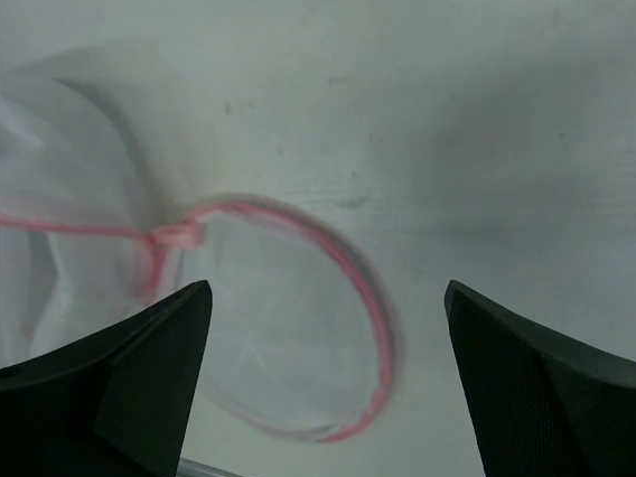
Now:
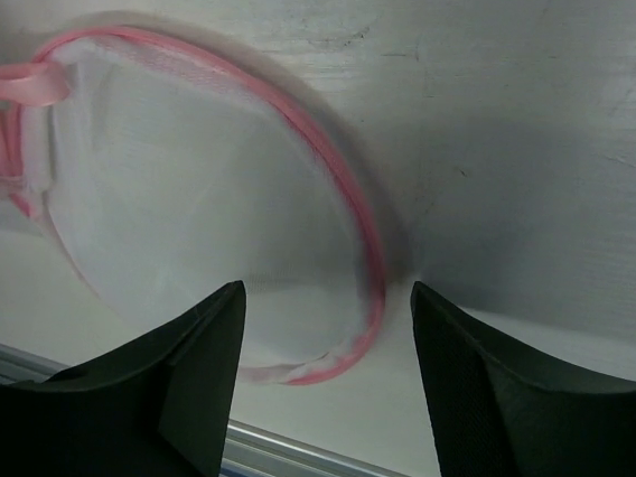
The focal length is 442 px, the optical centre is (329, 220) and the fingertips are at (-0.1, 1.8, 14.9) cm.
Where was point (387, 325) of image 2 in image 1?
[395, 383]
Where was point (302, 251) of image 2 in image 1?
[337, 332]
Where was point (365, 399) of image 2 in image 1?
[384, 451]
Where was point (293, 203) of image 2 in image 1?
[331, 301]
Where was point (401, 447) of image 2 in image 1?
out of view
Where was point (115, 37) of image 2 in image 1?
[233, 209]
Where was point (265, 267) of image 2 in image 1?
[312, 344]
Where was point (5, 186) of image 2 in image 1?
[146, 294]
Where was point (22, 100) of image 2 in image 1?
[175, 244]
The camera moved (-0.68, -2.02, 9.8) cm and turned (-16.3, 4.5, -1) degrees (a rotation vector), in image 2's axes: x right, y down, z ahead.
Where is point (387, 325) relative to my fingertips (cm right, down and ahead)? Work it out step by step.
In image 1: (395, 383)
Lens distortion: small
With the camera's turn undone = (395, 383) rotated by (16.3, -4.5, 1) degrees = (355, 250)
Shift in y = 250 - 325 = -75 px
Pixels from centre = 250 - 220 = 30 px
Depth = (focal length × move down - pixels from centre × move ahead) / shift = (442 × (-2.02) - 30 × 9.8) / (-75) = (-892.84 - 294) / (-75) = -1186.84 / (-75) = 15.8 cm
Right of the camera = (x - centre x) × depth / focal length = (387 - 329) × 15.8 / 442 = 2.1 cm
Down from the camera = (y - centre y) × depth / focal length = (325 - 220) × 15.8 / 442 = 3.8 cm
Offset = (right, down, depth) - fingertips = (2.1, 3.8, 15.8) - (-0.1, 1.8, 14.9) = (2.2, 2.0, 0.9) cm
Between the fingers? no
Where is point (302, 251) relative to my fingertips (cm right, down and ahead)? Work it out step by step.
In image 1: (337, 332)
Lens distortion: small
With the camera's turn undone = (337, 332) rotated by (16.3, -4.5, 1) degrees = (301, 204)
Shift in y = 204 - 251 = -47 px
Pixels from centre = 204 - 220 = -16 px
Depth = (focal length × move down - pixels from centre × move ahead) / shift = (442 × (-2.02) - (-16) × 9.8) / (-47) = (-892.84 - (-156.8)) / (-47) = -736.04 / (-47) = 15.7 cm
Right of the camera = (x - centre x) × depth / focal length = (302 - 329) × 15.7 / 442 = -1.0 cm
Down from the camera = (y - centre y) × depth / focal length = (251 - 220) × 15.7 / 442 = 1.1 cm
Offset = (right, down, depth) - fingertips = (-1.0, 1.1, 15.7) - (-0.1, 1.8, 14.9) = (-0.9, -0.7, 0.8) cm
Between the fingers? maybe
